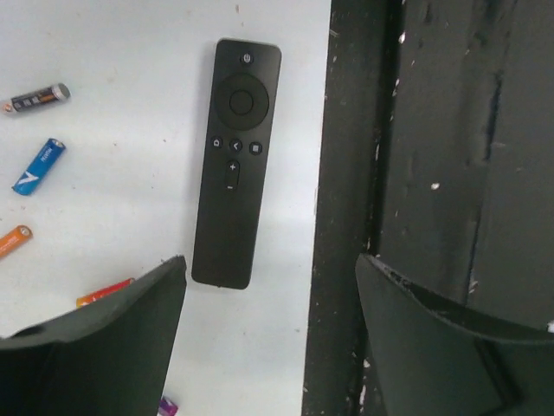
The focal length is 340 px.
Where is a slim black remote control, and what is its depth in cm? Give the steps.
Pixel: (247, 65)
Opposite edges: (217, 285), (250, 43)
Size in the image = √((250 - 217)² + (285 - 43)²) = 244 px
True size ≈ 14.9 cm
Distance from the camera = focal length · true size / size in the image = 340 · 14.9 / 244 = 20.8 cm
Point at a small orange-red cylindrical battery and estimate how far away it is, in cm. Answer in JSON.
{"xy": [20, 234], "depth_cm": 22.5}
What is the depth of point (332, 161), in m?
0.22
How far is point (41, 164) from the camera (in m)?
0.22
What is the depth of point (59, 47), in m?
0.21
